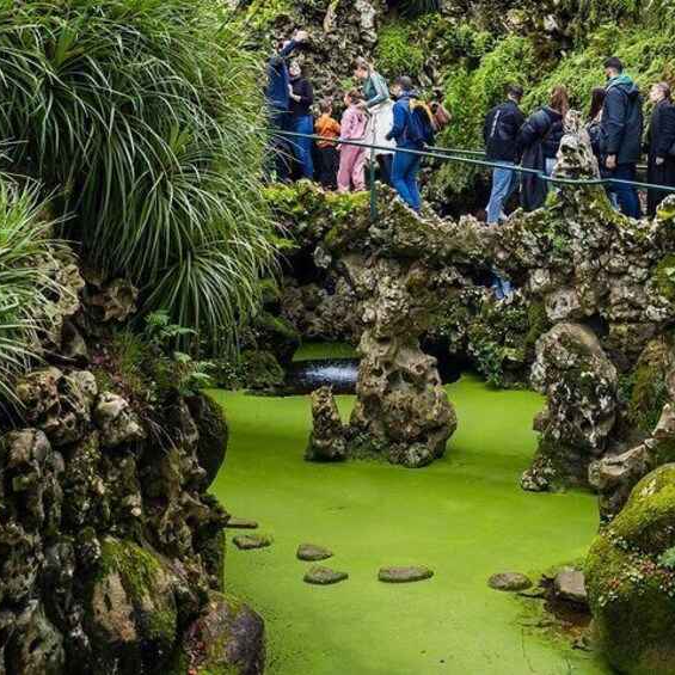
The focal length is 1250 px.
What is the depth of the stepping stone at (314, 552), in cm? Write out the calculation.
Opposite edges: (296, 550), (333, 555)
Physical size ≈ 25.8 cm
Size in the image = √((333 - 296)² + (555 - 550)²) = 37 px
Distance = focal length · physical size / size in the image = 1250 · 25.8 / 37 = 871.6 cm
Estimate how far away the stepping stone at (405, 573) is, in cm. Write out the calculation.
Opposite edges: (377, 575), (433, 575)
Physical size ≈ 37.0 cm
Size in the image = 433 - 377 = 56 px
Distance = focal length · physical size / size in the image = 1250 · 37.0 / 56 = 825.9 cm
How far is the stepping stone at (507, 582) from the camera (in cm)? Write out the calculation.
Opposite edges: (487, 582), (533, 582)
Physical size ≈ 29.9 cm
Size in the image = 533 - 487 = 46 px
Distance = focal length · physical size / size in the image = 1250 · 29.9 / 46 = 812.5 cm
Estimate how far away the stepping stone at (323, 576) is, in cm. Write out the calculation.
Opposite edges: (305, 573), (347, 578)
Physical size ≈ 28.3 cm
Size in the image = √((347 - 305)² + (578 - 573)²) = 42 px
Distance = focal length · physical size / size in the image = 1250 · 28.3 / 42 = 842.3 cm
